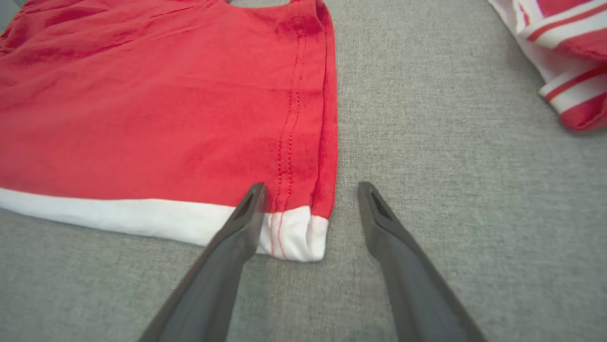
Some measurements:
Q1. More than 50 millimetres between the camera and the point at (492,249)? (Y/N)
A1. Y.

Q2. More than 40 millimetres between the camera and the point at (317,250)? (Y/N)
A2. Y.

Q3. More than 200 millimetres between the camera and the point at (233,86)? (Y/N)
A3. N.

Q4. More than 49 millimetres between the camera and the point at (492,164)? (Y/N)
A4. Y.

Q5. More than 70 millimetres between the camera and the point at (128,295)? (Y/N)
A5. Y.

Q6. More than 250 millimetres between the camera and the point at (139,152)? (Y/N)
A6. N.

